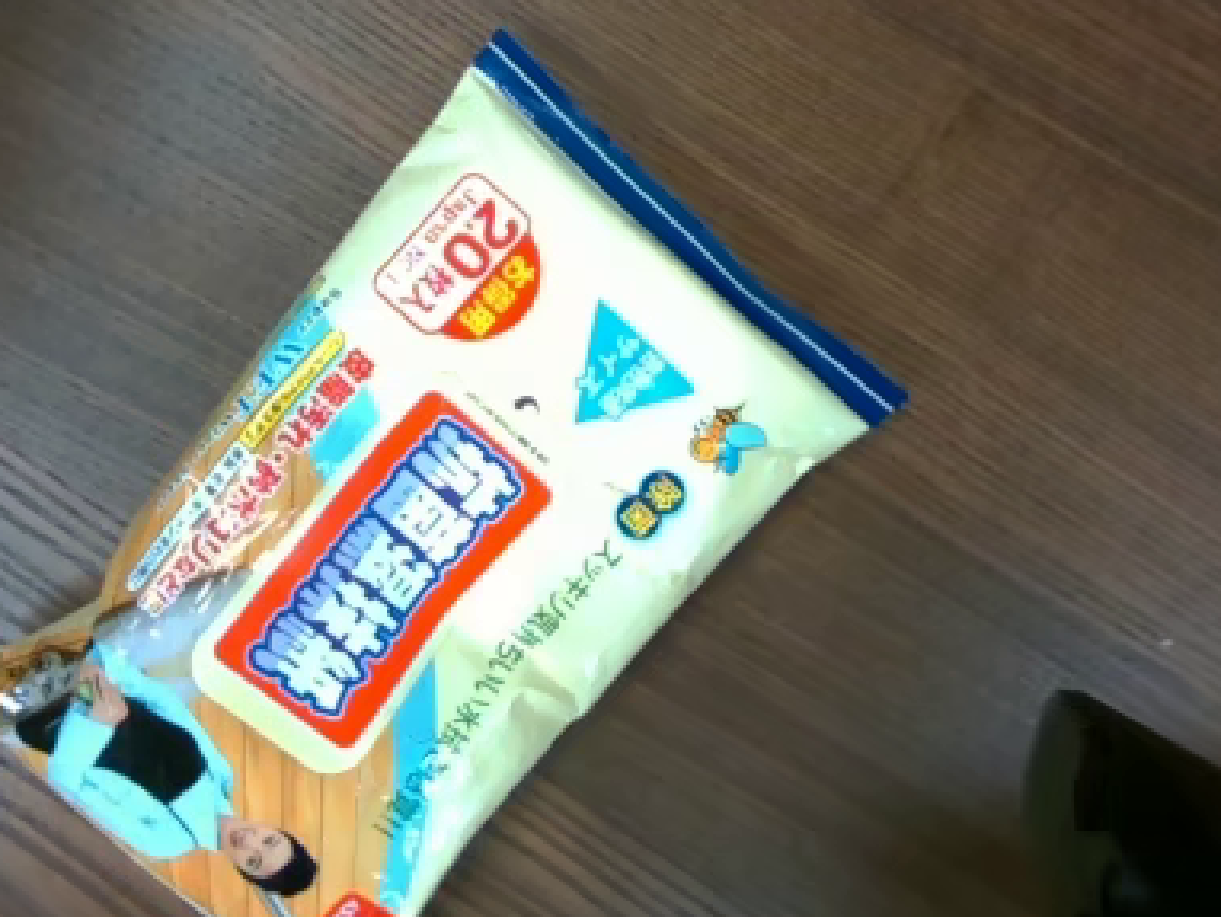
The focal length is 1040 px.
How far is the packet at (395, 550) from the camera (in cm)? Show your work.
Real size ~ 20.9 cm
Edges: (125, 849), (695, 222)
Size in the image = sqrt((695 - 125)**2 + (849 - 222)**2) = 847 px
Distance from the camera = focal length * real size / size in the image = 1040 * 20.9 / 847 = 25.7 cm
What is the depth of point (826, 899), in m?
0.297
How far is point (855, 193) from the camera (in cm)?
27.3
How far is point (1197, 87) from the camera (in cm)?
26.7
